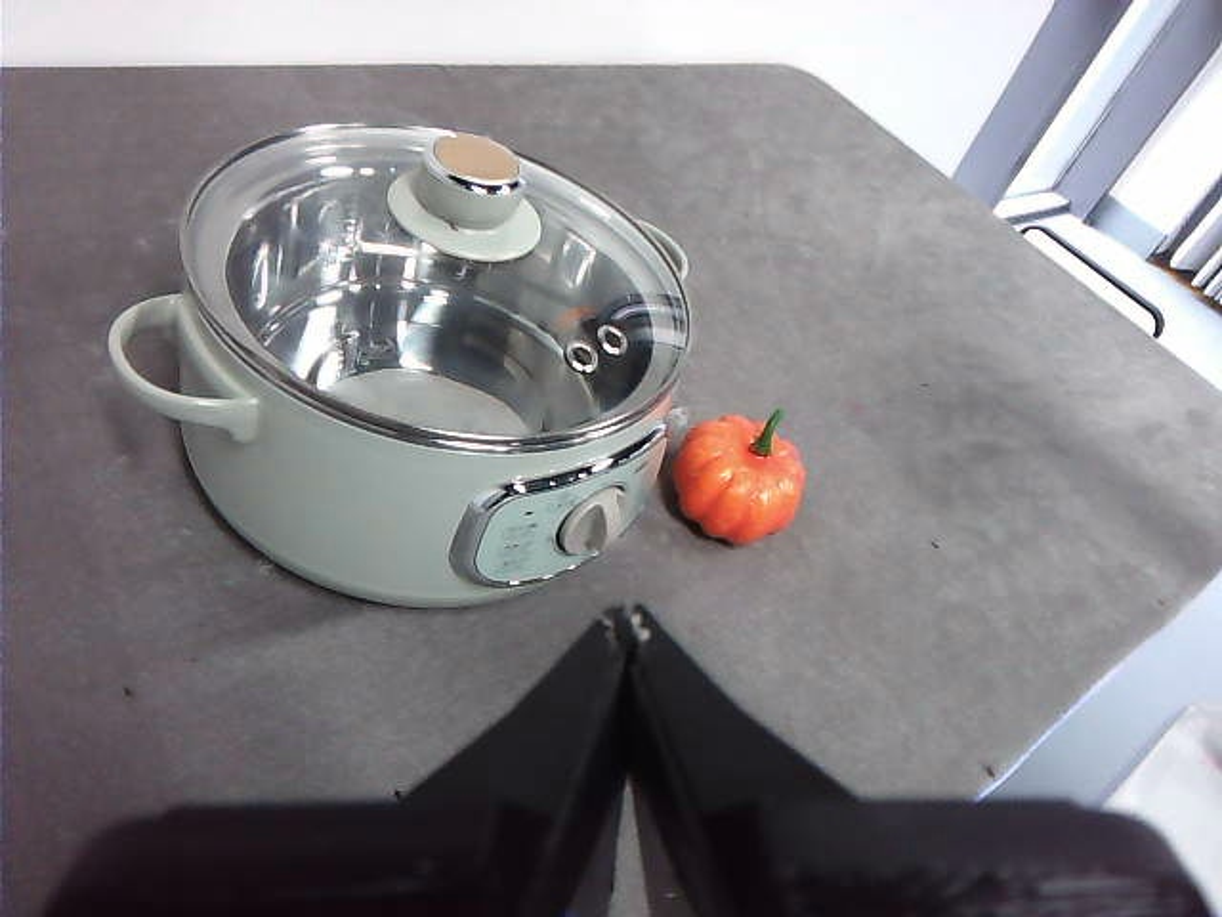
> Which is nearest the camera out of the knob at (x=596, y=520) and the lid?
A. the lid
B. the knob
B
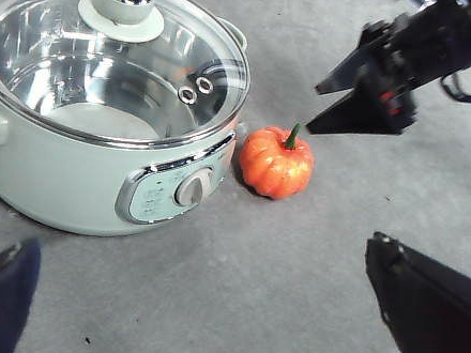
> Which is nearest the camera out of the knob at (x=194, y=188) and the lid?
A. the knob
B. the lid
A
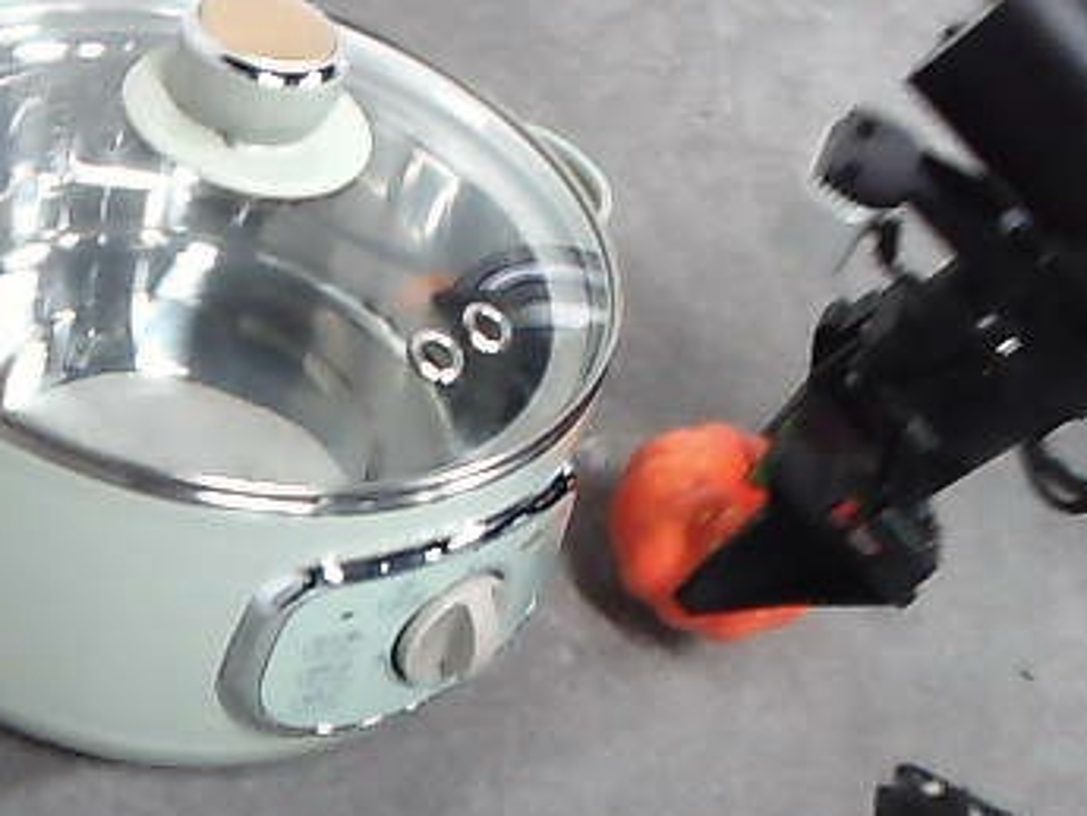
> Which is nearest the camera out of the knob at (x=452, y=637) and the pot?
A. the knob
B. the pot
A
